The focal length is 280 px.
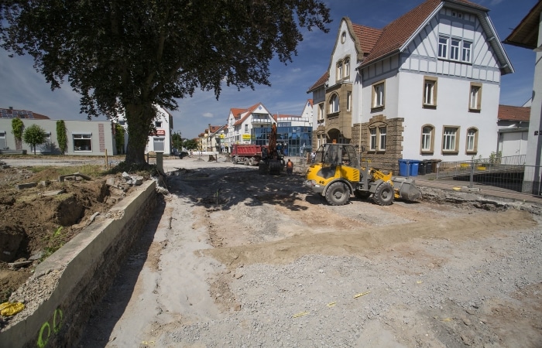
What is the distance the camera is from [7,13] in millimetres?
9305

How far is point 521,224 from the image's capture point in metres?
7.81

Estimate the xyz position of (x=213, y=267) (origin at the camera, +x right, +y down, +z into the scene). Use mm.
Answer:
(-1083, 1751, 5312)

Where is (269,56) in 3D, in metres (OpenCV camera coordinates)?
(-0.09, -5.27, 12.72)

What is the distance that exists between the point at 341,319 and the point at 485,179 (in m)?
13.8

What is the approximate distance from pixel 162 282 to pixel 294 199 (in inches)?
292

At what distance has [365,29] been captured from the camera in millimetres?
21734

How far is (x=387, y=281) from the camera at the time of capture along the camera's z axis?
4.56 meters

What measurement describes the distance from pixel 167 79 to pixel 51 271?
10.7m

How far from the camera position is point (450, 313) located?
379 cm

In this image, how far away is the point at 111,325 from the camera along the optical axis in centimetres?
358

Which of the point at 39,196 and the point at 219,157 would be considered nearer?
the point at 39,196

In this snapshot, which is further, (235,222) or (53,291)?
(235,222)

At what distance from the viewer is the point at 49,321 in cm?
268

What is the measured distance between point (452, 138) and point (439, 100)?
9.30 feet

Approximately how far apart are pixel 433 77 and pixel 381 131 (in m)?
4.42

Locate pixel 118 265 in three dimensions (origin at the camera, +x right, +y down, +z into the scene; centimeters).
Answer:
(-269, 161, 498)

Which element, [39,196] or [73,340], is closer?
[73,340]

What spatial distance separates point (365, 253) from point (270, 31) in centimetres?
843

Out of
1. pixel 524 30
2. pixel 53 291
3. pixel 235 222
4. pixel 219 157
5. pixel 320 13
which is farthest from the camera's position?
pixel 219 157

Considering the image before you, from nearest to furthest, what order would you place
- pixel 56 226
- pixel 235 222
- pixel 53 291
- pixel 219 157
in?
pixel 53 291 → pixel 56 226 → pixel 235 222 → pixel 219 157

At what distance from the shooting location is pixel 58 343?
277 cm

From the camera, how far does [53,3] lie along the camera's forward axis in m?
8.60
